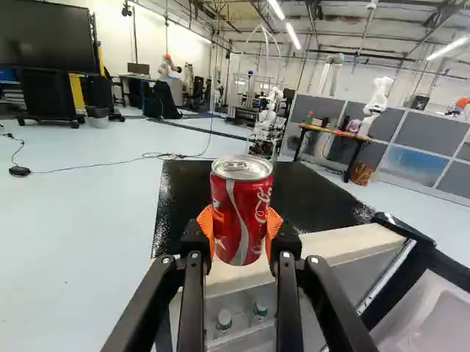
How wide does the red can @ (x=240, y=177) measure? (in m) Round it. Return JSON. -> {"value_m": 0.05}
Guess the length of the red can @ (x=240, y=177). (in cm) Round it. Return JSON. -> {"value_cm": 11}
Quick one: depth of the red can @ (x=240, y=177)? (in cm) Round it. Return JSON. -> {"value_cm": 14}
